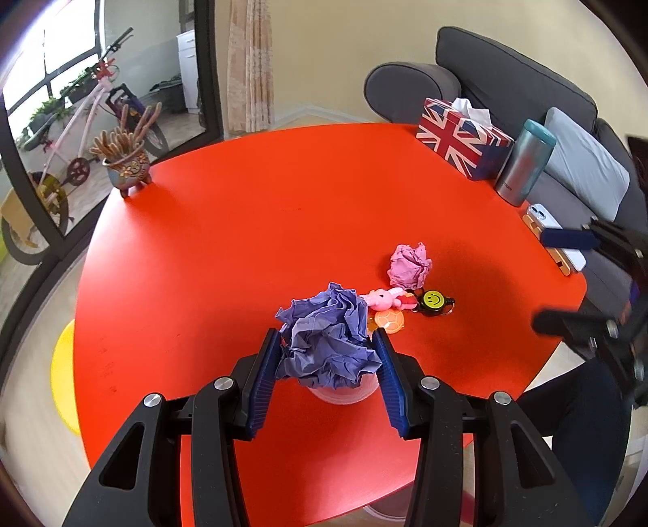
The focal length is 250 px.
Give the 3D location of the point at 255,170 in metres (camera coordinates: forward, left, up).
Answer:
(0.327, 0.104, 0.152)

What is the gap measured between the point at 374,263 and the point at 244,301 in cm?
12.9

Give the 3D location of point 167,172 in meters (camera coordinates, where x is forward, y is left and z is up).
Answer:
(0.324, 0.265, 0.170)

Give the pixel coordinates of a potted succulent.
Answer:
(126, 154)

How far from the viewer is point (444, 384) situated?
0.074 metres

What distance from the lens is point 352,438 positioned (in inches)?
6.00

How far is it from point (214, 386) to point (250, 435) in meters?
0.021

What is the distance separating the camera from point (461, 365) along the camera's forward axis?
0.187 metres

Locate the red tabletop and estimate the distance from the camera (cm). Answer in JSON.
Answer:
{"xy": [251, 243], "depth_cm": 24.7}

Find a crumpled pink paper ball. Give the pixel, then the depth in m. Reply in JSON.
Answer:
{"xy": [409, 266], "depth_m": 0.205}

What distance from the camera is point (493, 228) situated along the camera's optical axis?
0.299 meters

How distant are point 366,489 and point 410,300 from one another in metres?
0.152

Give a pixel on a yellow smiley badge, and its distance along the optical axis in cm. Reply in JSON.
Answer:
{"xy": [433, 300], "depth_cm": 20.9}

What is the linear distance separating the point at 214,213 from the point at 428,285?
9.98 inches

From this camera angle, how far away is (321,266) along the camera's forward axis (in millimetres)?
238

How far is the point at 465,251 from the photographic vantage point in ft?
0.872

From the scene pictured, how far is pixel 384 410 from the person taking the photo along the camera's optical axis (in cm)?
16.6

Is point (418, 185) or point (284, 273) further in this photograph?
point (418, 185)

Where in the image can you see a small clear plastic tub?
(344, 391)

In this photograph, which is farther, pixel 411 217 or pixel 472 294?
pixel 411 217

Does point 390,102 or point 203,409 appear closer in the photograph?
point 203,409

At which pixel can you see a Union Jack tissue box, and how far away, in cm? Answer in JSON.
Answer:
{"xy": [462, 138], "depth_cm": 34.1}

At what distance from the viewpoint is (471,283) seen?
0.239 metres
